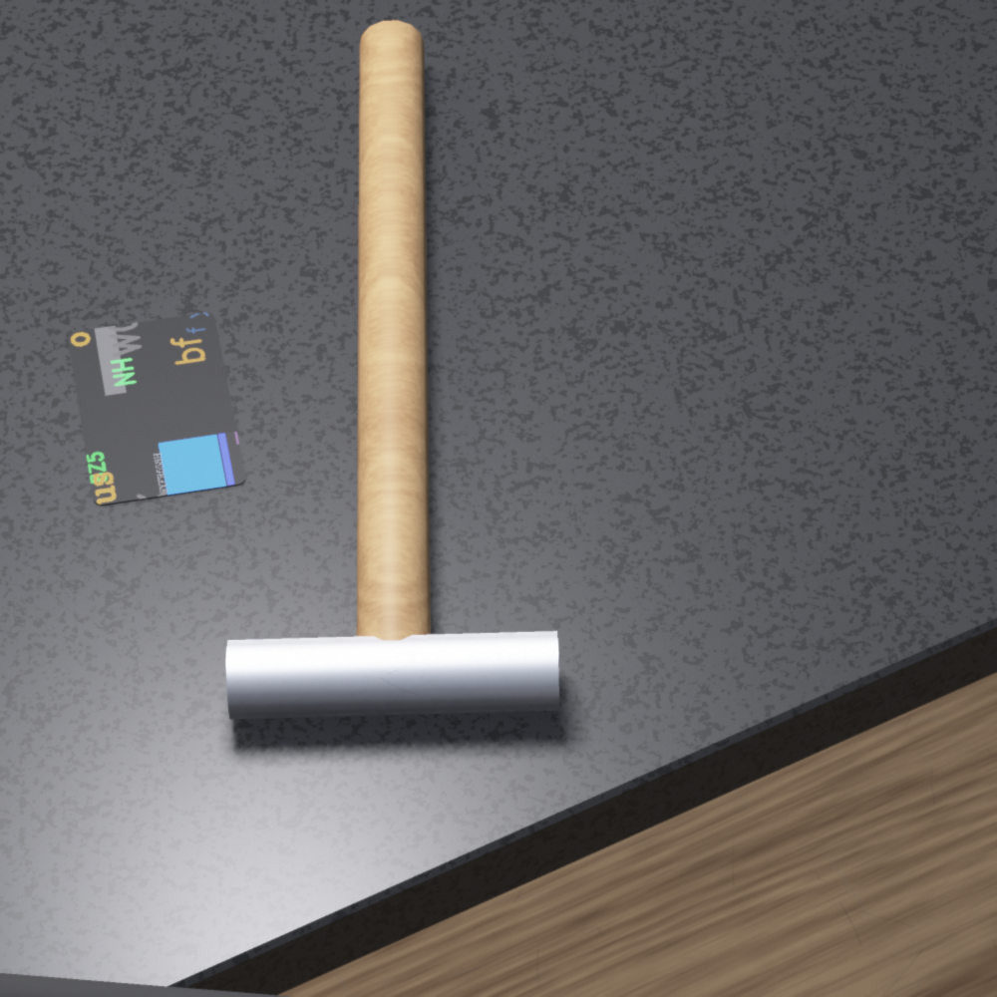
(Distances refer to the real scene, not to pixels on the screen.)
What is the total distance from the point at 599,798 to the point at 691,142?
1.031 ft

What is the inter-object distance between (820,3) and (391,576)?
13.96 inches

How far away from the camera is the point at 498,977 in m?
2.436

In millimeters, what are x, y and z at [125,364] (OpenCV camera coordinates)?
(-135, -49, 1506)

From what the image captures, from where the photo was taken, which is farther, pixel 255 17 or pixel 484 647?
pixel 255 17

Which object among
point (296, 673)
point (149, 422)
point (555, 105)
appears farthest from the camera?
point (555, 105)

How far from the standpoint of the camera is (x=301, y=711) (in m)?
1.383

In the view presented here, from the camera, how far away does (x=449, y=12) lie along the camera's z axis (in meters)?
1.630

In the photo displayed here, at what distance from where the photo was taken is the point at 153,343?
1512 millimetres

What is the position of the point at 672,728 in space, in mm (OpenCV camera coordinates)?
(58, 77, 1390)

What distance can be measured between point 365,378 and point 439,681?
0.465 ft

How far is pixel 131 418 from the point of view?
1.488m

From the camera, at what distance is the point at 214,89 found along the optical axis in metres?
1.603

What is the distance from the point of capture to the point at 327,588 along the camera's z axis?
56.45 inches

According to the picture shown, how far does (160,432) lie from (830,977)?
1044 mm

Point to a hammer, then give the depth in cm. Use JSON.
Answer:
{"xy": [392, 467], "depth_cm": 143.7}

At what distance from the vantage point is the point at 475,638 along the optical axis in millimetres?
1385

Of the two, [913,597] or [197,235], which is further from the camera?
[197,235]
